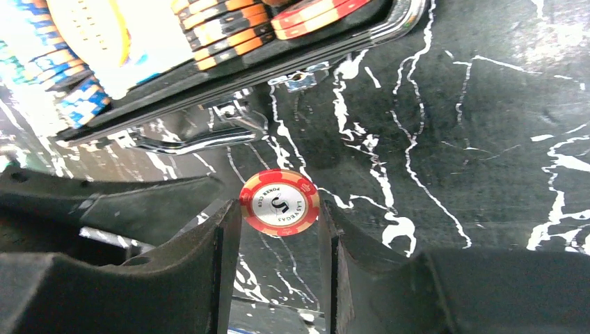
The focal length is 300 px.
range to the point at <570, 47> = 10.5 cm
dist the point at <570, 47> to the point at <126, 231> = 22.7 cm
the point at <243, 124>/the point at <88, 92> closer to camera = the point at <243, 124>
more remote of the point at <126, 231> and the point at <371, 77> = the point at <126, 231>
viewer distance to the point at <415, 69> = 13.2 cm
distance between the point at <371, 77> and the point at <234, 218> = 9.0 cm
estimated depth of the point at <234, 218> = 12.2 cm
